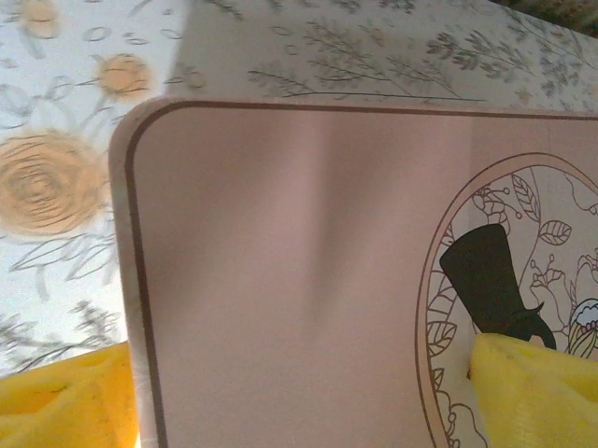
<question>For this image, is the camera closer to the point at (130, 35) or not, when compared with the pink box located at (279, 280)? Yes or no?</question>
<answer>no</answer>
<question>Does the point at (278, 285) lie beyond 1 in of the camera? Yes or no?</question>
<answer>yes</answer>
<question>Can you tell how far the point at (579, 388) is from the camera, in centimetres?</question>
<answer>roughly 7.1 cm</answer>
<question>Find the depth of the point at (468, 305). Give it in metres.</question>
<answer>roughly 0.092 m</answer>
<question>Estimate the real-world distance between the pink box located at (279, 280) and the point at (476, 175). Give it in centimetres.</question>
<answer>roughly 6.1 cm</answer>
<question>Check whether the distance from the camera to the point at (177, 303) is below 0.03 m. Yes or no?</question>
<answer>no</answer>
